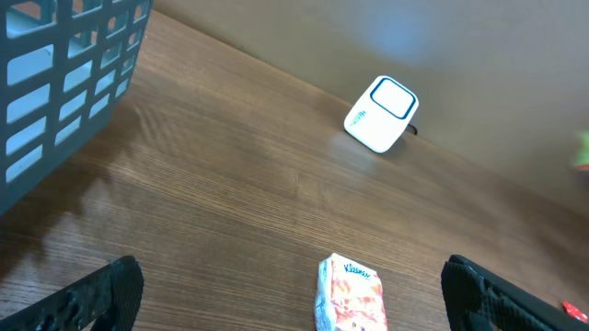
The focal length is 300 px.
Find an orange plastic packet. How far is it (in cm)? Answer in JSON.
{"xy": [348, 299], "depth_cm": 23.9}
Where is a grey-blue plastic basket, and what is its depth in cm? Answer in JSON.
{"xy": [70, 39], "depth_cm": 15.0}
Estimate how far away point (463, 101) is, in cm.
61.0
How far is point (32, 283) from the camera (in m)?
0.18
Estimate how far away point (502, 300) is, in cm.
6.9
